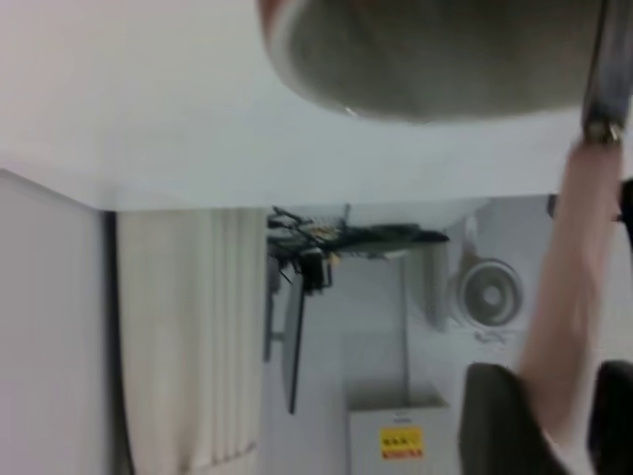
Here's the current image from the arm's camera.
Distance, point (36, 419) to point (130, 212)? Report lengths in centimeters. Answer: About 26.1 cm.
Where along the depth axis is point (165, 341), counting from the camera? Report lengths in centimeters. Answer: About 69.8 cm.
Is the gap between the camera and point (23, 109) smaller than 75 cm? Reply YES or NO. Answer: YES.
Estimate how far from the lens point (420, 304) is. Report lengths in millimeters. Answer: About 2431 mm.
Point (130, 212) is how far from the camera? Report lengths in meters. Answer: About 0.708 m.
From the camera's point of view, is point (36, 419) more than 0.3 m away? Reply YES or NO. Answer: YES.
